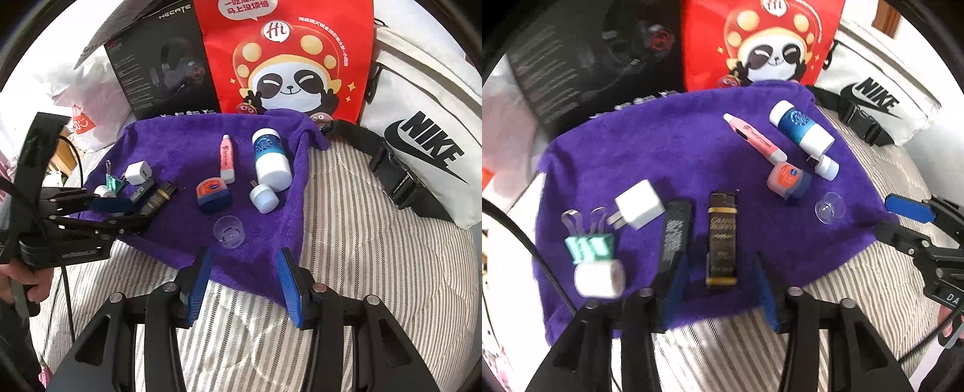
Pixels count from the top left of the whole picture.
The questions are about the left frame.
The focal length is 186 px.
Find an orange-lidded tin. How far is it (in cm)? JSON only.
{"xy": [214, 196], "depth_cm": 18.7}
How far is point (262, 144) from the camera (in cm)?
19.9
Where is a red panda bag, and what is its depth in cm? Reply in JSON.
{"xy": [289, 60], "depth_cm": 18.1}
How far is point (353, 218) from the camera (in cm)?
17.7
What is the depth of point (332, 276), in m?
0.149
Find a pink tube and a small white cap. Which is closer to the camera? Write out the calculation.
Pink tube: pixel (227, 158), depth ≈ 22.6 cm
Small white cap: pixel (264, 197), depth ≈ 17.7 cm
Comparison: 17.7 < 22.6
Closer: small white cap
